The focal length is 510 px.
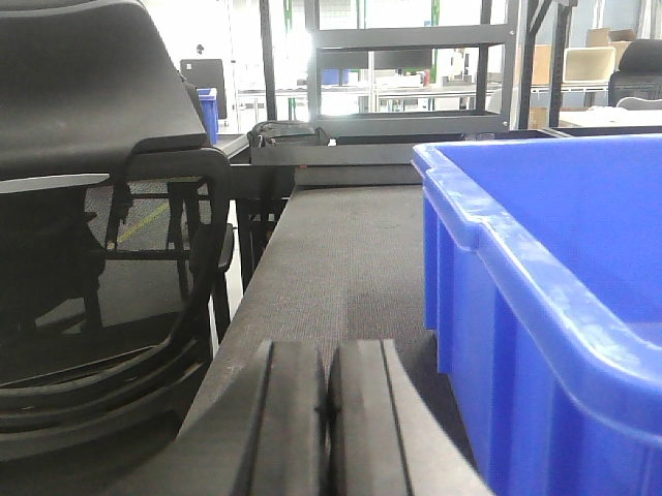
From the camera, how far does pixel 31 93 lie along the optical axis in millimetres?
584

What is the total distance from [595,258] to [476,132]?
1434 mm

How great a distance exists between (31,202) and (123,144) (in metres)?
0.130

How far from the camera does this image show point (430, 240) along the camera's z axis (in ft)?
1.325

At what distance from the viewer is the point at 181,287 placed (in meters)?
0.829

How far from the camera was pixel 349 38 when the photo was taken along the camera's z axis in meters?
1.756

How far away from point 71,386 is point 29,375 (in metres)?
0.062

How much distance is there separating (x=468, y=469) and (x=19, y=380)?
83.4 centimetres

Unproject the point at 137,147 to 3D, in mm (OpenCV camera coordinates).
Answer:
(-226, -99, 645)

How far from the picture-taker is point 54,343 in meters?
0.749

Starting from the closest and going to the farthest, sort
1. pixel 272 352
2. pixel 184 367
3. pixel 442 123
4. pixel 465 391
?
pixel 272 352 < pixel 465 391 < pixel 184 367 < pixel 442 123

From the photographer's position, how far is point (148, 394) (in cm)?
83.7

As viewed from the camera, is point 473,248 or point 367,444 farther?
point 473,248

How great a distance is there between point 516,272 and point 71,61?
22.81 inches

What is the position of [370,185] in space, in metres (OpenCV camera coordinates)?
(0.107, -0.083, 1.041)

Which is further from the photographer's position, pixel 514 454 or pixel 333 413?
pixel 514 454

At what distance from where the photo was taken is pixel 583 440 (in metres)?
0.168

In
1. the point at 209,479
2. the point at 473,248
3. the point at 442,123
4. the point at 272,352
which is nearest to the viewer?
the point at 209,479

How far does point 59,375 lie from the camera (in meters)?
0.766

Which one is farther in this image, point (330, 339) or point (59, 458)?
point (59, 458)

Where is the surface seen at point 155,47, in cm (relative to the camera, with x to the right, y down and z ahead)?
(-20.2, -22.3, 64.4)

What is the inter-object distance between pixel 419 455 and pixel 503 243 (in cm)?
14.5

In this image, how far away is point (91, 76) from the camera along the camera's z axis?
1.995ft
